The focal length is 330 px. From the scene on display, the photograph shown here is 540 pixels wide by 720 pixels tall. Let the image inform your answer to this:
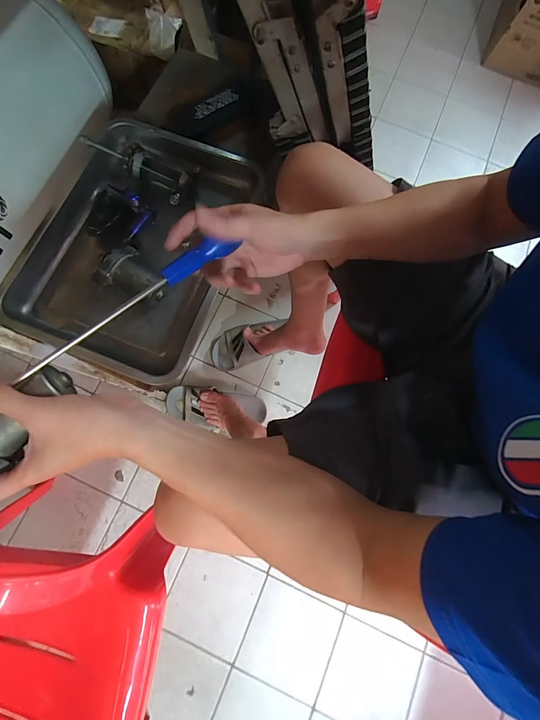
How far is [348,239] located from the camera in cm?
34.8

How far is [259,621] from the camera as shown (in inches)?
33.40

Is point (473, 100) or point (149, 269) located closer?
point (149, 269)

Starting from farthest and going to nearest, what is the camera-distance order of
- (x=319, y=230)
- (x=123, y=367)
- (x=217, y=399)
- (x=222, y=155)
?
1. (x=217, y=399)
2. (x=222, y=155)
3. (x=123, y=367)
4. (x=319, y=230)

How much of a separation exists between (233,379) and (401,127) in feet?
3.310

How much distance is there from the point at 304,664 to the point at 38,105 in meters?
1.343

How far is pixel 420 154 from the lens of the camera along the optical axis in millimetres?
1031

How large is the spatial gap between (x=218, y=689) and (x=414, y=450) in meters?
0.803

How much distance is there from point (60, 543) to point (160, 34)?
4.631 ft

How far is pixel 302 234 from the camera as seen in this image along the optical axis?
325 millimetres

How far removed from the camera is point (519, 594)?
0.644ft

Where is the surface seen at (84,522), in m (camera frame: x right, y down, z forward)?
(-0.460, 0.389, 0.818)

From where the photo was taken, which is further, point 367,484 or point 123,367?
point 123,367

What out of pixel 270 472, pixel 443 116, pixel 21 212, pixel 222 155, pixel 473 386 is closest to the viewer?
pixel 270 472

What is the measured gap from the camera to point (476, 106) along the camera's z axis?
3.372 ft

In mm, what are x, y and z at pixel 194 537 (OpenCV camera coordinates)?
(-75, 167, 329)

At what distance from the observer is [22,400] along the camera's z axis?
247 mm

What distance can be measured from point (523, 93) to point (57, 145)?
1.415 metres

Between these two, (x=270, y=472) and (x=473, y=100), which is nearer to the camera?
(x=270, y=472)

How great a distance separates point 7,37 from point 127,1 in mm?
616

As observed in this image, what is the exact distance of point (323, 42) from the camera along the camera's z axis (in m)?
0.327

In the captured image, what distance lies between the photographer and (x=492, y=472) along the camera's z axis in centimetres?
33.8

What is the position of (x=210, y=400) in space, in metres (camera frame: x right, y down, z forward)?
(-0.154, 0.092, 0.822)
